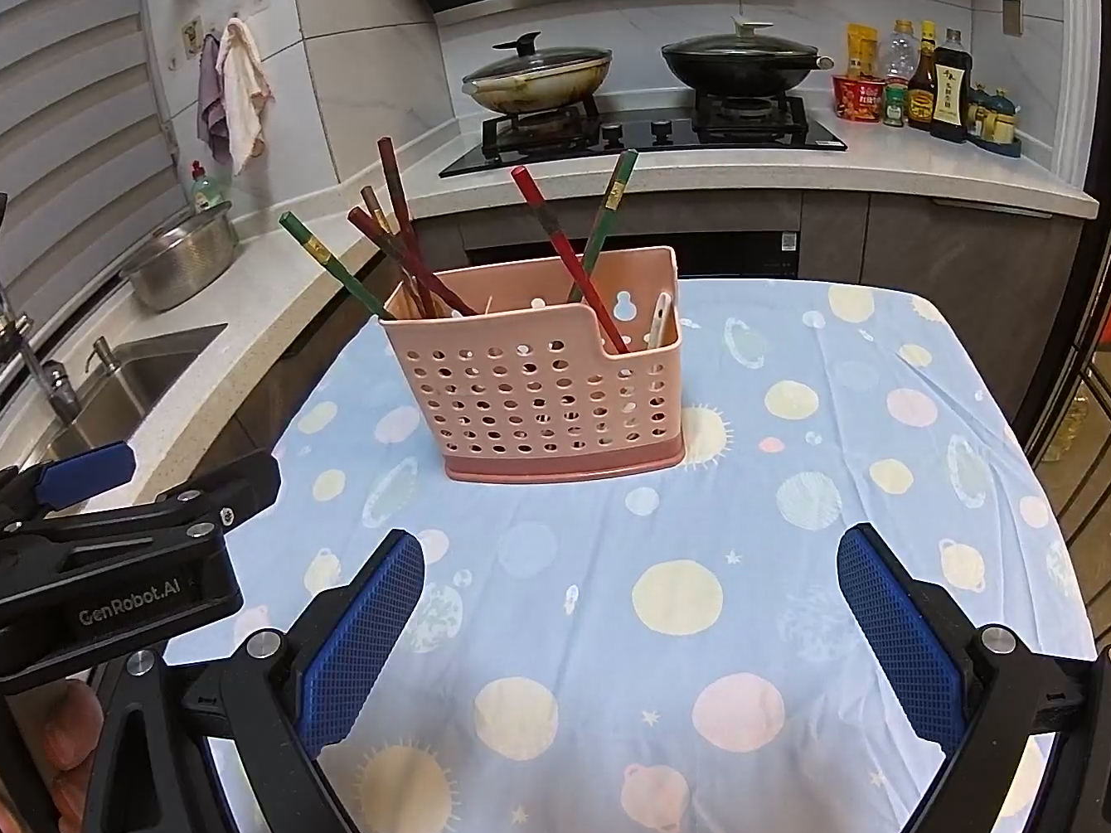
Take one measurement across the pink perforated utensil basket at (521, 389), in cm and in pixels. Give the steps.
Actual span: about 15.7 cm
Edge pixels: (525, 261), (549, 481)
Span in pixels = sqrt((549 - 525)^2 + (481 - 261)^2) = 221 px
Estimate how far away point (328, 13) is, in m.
0.64
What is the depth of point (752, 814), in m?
0.19
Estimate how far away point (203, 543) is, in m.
0.07
